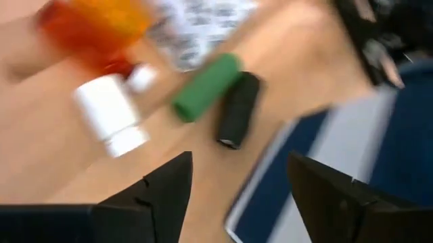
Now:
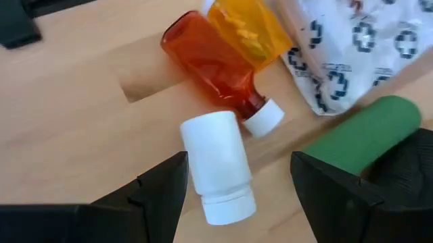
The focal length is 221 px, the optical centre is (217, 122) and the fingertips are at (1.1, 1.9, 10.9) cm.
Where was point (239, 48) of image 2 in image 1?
[109, 28]
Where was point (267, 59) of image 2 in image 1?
[133, 34]
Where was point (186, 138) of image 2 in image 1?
[84, 99]
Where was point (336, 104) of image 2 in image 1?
[191, 63]
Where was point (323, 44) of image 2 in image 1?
[172, 21]
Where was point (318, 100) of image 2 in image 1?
[179, 62]
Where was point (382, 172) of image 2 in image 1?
[230, 101]
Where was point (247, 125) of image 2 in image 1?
[130, 85]
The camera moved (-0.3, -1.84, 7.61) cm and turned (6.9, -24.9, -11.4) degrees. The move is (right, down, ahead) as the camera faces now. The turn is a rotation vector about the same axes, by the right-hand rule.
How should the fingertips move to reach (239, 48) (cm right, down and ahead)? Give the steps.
Match in image 1: (109, 28)
Lens distortion: small
Corrected for the turn = (109, 28) rotated by (-6.9, 24.9, 11.4) degrees = (229, 57)
Parallax in x = 229 - 239 = -10 px
Pixels from centre = 229 - 217 = 12 px
Depth = (focal length * move right - pixels from centre * move ahead) / parallax = (221 * (-0.3) - 12 * 7.61) / (-10) = (-66.3 - 91.32) / (-10) = -157.62 / (-10) = 15.8 cm
Right of the camera = (x - centre x) * depth / focal length = (239 - 217) * 15.8 / 221 = 1.6 cm
Down from the camera = (y - centre y) * depth / focal length = (48 - 122) * 15.8 / 221 = -5.3 cm
Offset = (right, down, depth) - fingertips = (1.6, -5.3, 15.8) - (1.1, 1.9, 10.9) = (0.5, -7.2, 4.9) cm
Between the fingers? no
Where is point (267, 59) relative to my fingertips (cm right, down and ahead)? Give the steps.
Match in image 1: (133, 34)
Lens distortion: small
Corrected for the turn = (133, 34) rotated by (-6.9, 24.9, 11.4) degrees = (248, 63)
Parallax in x = 248 - 267 = -19 px
Pixels from centre = 248 - 217 = 31 px
Depth = (focal length * move right - pixels from centre * move ahead) / parallax = (221 * (-0.3) - 31 * 7.61) / (-19) = (-66.3 - 235.91) / (-19) = -302.21 / (-19) = 15.9 cm
Right of the camera = (x - centre x) * depth / focal length = (267 - 217) * 15.9 / 221 = 3.6 cm
Down from the camera = (y - centre y) * depth / focal length = (59 - 122) * 15.9 / 221 = -4.5 cm
Offset = (right, down, depth) - fingertips = (3.6, -4.5, 15.9) - (1.1, 1.9, 10.9) = (2.5, -6.4, 5.0) cm
Between the fingers? no
